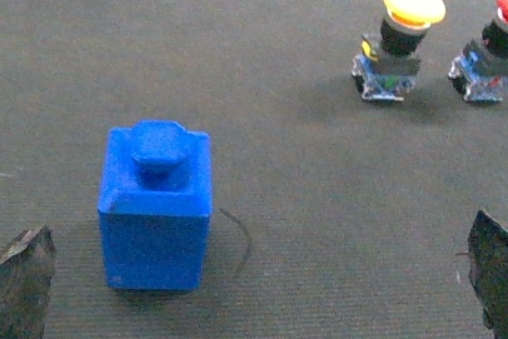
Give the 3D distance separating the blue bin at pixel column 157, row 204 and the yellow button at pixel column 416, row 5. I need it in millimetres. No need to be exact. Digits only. 218
